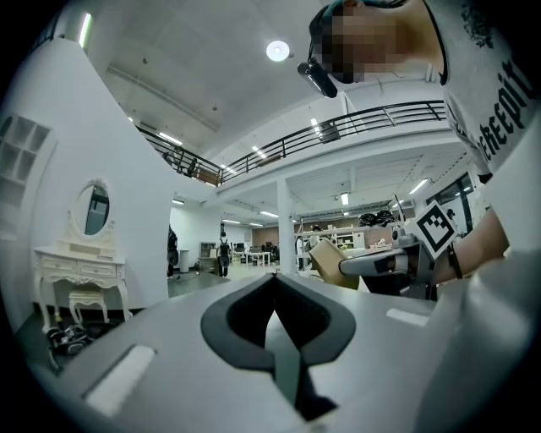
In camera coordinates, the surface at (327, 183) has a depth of 3.37 meters.
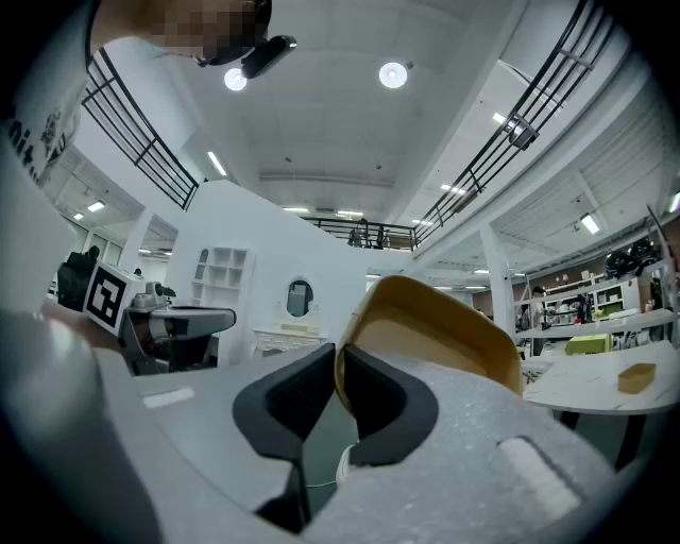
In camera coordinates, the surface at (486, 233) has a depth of 1.87 meters.
